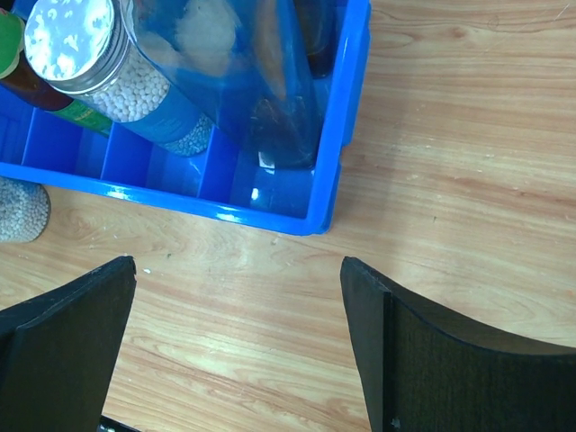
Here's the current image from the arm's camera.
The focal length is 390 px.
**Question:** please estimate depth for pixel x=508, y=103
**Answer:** It's 11.4 in away.

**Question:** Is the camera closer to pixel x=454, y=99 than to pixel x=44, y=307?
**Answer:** no

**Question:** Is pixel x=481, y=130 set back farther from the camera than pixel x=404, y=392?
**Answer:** yes

